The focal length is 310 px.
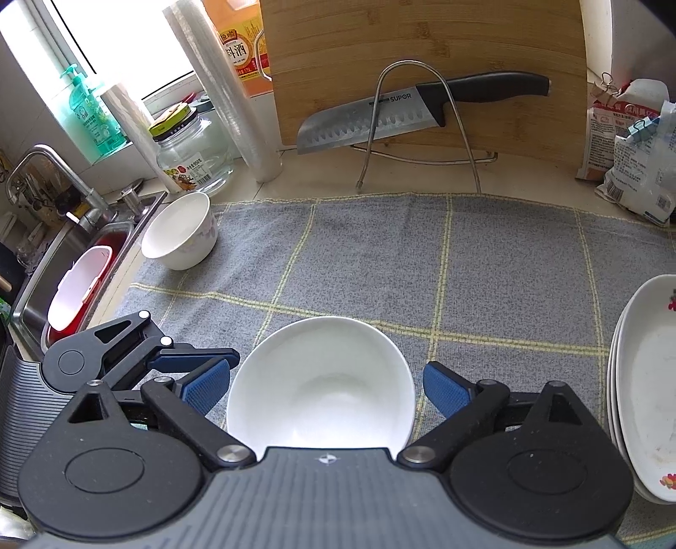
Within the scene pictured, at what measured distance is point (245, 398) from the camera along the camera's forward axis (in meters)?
0.165

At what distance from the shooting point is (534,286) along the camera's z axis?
230 millimetres

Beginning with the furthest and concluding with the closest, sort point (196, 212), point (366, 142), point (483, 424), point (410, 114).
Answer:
point (196, 212), point (366, 142), point (410, 114), point (483, 424)

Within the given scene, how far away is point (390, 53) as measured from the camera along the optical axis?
24.7cm

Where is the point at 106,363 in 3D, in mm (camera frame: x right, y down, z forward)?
(-131, 44, 150)

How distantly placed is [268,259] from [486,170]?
27.5 centimetres

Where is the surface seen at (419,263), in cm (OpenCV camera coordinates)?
(8.5, -2.4, 28.1)

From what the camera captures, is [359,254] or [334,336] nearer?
[334,336]

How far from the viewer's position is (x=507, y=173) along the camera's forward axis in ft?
1.011

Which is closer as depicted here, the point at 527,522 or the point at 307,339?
the point at 527,522

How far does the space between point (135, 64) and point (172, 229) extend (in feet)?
1.741

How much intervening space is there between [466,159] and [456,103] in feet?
0.277

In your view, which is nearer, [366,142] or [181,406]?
[181,406]

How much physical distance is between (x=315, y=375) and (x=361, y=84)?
11.49 inches

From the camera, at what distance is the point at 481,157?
0.284 meters

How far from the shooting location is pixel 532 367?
0.645 feet

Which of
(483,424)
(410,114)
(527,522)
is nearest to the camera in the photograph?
(527,522)

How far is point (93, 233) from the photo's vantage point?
23.28 inches

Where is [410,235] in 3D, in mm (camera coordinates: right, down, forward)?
(83, -54, 301)

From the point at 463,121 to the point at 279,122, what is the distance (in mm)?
222

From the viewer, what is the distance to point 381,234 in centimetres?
31.2

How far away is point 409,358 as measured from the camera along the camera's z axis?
0.770 ft

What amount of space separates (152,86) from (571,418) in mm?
877
